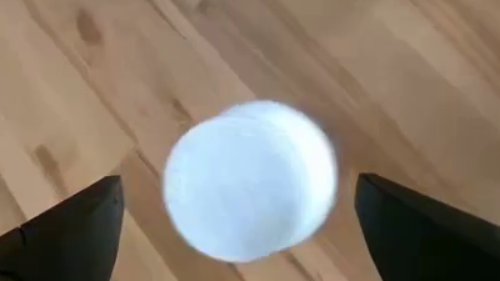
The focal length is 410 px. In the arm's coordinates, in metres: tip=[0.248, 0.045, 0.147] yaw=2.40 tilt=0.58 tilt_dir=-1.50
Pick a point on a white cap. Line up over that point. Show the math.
White cap: at (250, 176)
Spot straight below the gripper: (271, 181)
Error right in the picture ≈ -0.007 m
Error up in the picture ≈ 0.002 m
Picture right, in the arm's axes = (cos(yaw), sin(yaw)) = (cos(2.40), sin(2.40)) = (-0.737, 0.675)
Picture up, in the arm's axes = (-sin(yaw), cos(yaw)) = (-0.675, -0.737)
Move = error right × picture right + error up × picture up = -0.007 × (-0.737, 0.675) + 0.002 × (-0.675, -0.737) = (0.004, -0.006) m
Goal = tip + move = (0.248, 0.045) + (0.004, -0.006) = (0.252, 0.039) m
Length of the move = √(0.004² + (-0.006)²) = 0.007 m
Lined up to begin with (within 0.02 m)? 0.007 < 0.02, so yes
